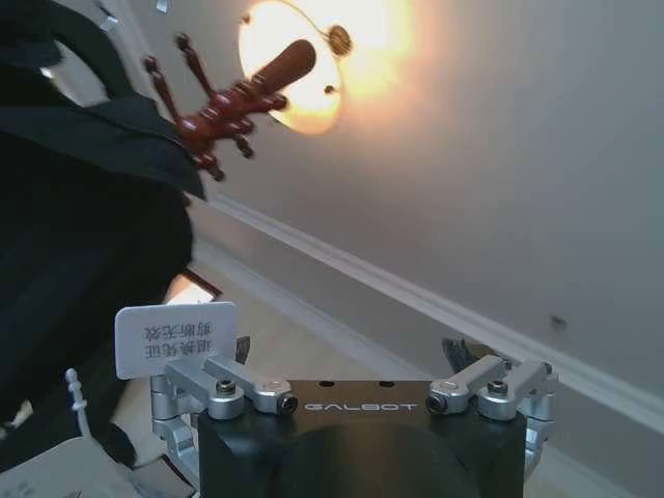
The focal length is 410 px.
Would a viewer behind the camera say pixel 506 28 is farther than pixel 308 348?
No

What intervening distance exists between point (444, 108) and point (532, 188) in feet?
1.74

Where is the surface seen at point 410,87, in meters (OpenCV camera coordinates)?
(0.383, -0.756, 1.862)

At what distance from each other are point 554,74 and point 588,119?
210 mm

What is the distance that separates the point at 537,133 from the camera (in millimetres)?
1617

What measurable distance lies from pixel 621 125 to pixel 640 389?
5.132 ft

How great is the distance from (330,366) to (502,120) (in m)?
2.77

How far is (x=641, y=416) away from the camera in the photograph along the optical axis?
85.03 inches

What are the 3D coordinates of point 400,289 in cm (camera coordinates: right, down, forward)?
(54.2, 28.0, 298.5)

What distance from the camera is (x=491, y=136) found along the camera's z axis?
176.0 centimetres

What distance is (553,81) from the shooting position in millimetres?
1457

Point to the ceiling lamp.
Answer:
(312,104)

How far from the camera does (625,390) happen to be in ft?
7.31

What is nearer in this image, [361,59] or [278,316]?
[361,59]

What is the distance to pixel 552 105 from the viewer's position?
151.2cm

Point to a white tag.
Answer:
[174,336]

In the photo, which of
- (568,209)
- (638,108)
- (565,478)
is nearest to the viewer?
(638,108)

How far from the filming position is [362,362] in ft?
12.37

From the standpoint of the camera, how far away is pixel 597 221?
1.70 metres
